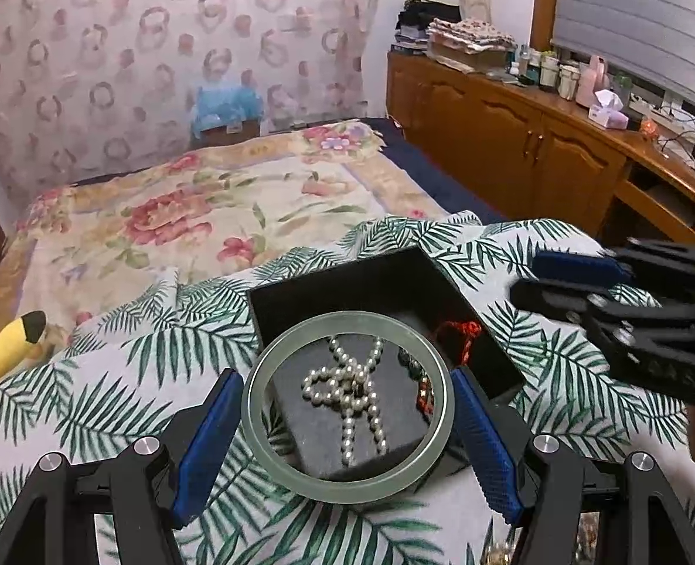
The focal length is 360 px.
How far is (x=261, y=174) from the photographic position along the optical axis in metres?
1.08

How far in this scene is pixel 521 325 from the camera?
0.28 metres

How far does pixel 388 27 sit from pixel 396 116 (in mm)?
583

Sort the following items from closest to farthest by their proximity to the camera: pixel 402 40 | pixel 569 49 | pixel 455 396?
pixel 455 396 < pixel 569 49 < pixel 402 40

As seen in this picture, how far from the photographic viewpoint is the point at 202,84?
1587 mm

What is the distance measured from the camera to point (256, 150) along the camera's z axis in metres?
1.19

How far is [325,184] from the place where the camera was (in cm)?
103.1

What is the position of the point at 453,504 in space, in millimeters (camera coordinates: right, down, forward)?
(64, 134, 181)

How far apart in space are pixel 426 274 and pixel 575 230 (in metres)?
0.27

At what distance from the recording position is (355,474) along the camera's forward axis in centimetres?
15.4

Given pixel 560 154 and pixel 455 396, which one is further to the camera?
pixel 560 154

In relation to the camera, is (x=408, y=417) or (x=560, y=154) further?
(x=560, y=154)

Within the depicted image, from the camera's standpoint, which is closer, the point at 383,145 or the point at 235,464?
the point at 235,464

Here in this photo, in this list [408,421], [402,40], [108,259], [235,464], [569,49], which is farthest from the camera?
[402,40]

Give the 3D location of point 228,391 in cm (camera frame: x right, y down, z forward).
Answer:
(-3.7, 3.4, 10.4)

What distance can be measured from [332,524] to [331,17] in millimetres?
2113

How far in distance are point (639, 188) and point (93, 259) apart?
165.4 centimetres

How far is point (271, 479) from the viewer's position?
0.19 meters

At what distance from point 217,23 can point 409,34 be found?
42.19 inches

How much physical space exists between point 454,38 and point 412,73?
0.43 metres

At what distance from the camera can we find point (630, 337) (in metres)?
0.10

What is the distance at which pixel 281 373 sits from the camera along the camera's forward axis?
0.802ft

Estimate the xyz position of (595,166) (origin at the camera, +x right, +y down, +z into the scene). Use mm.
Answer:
(869, -407, 1000)
